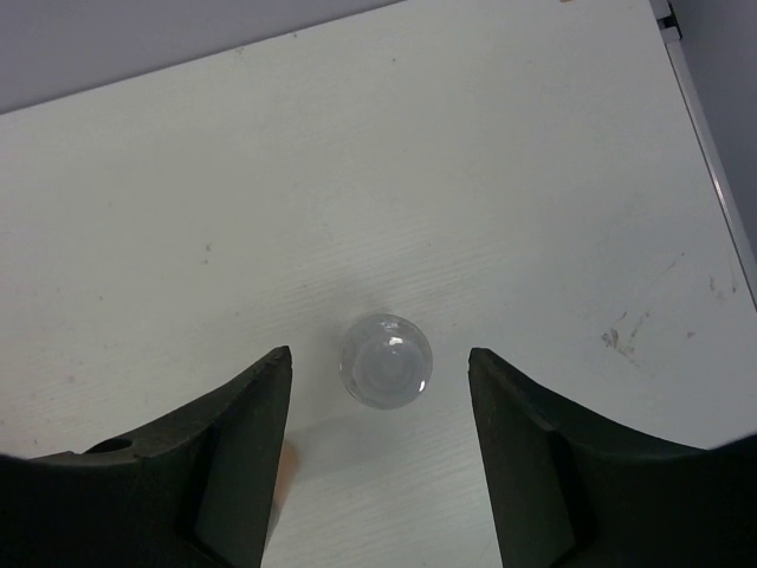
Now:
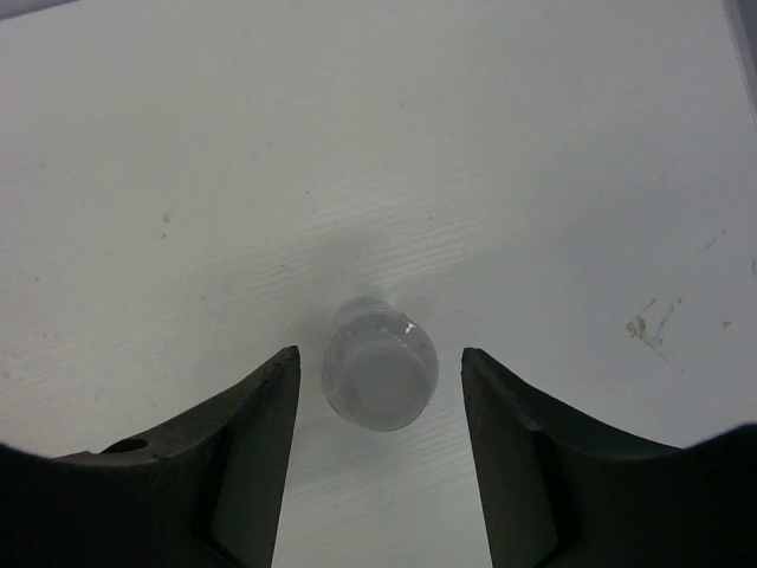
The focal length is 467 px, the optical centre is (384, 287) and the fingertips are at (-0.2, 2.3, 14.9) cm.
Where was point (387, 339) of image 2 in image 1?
[392, 335]
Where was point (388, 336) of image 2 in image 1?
[393, 335]
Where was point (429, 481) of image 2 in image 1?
[431, 474]
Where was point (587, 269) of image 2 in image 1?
[565, 287]
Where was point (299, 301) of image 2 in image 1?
[319, 315]
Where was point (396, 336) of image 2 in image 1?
[400, 335]
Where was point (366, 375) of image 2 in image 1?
[374, 363]
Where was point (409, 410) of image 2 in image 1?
[408, 389]
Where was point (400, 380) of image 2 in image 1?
[402, 366]
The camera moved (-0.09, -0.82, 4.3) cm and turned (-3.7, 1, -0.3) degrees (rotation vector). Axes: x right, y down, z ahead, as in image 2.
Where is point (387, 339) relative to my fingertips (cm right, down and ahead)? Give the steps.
Same point in image 1: (392, 335)
Lens distortion: small
Corrected for the turn = (392, 335) rotated by (3.7, -1, 0.3) degrees = (384, 305)
Disparity in y = 305 - 339 = -34 px
Pixels from centre = 305 - 287 = 18 px
Depth = (focal length * move down - pixels from centre * move ahead) / disparity = (467 * (-0.82) - 18 * 4.3) / (-34) = (-382.94 - 77.4) / (-34) = -460.34 / (-34) = 13.5 cm
Right of the camera = (x - centre x) * depth / focal length = (387 - 384) * 13.5 / 467 = 0.1 cm
Down from the camera = (y - centre y) * depth / focal length = (339 - 287) * 13.5 / 467 = 1.5 cm
From the fingertips = (right, down, depth) - fingertips = (0.1, 1.5, 13.5) - (-0.2, 2.3, 14.9) = (0.3, -0.8, -1.4) cm
Is that point where the fingertips would close? maybe
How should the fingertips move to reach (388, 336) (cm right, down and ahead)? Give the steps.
Same point in image 1: (393, 335)
Lens distortion: small
Corrected for the turn = (393, 335) rotated by (3.7, -1, 0.3) degrees = (385, 305)
Disparity in y = 305 - 336 = -31 px
Pixels from centre = 305 - 287 = 18 px
Depth = (focal length * move down - pixels from centre * move ahead) / disparity = (467 * (-0.82) - 18 * 4.3) / (-31) = (-382.94 - 77.4) / (-31) = -460.34 / (-31) = 14.8 cm
Right of the camera = (x - centre x) * depth / focal length = (388 - 384) * 14.8 / 467 = 0.1 cm
Down from the camera = (y - centre y) * depth / focal length = (336 - 287) * 14.8 / 467 = 1.6 cm
From the fingertips = (right, down, depth) - fingertips = (0.1, 1.6, 14.8) - (-0.2, 2.3, 14.9) = (0.3, -0.7, -0.1) cm
Is that point where the fingertips would close? maybe
